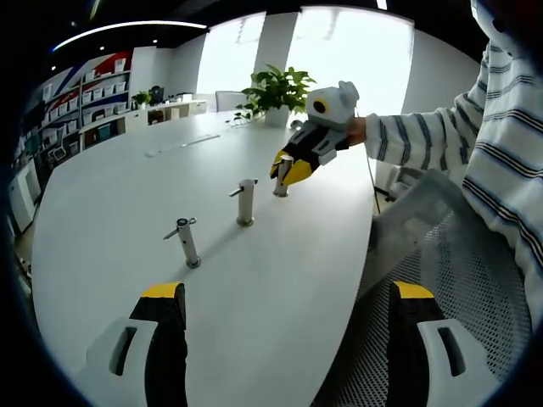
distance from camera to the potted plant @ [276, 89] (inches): 31.2
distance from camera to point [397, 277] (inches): 8.0
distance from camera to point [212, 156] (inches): 17.6
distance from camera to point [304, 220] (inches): 11.4
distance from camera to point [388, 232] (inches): 11.3
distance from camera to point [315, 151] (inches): 10.7
